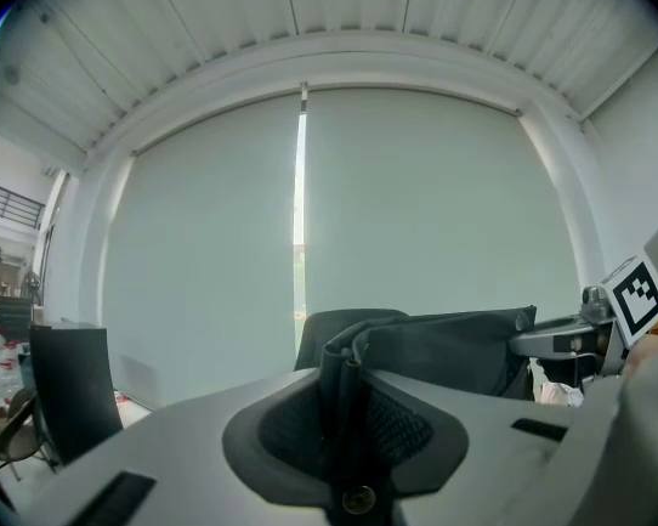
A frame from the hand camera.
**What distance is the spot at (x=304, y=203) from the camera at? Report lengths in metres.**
0.904 m

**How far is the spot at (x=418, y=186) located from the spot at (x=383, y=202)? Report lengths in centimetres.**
22.4 cm

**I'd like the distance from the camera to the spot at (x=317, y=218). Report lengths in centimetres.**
88.0 cm

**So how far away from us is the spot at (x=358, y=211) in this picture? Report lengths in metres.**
0.868 m

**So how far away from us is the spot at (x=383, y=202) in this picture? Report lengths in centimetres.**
86.8 cm

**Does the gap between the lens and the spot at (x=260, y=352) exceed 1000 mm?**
no

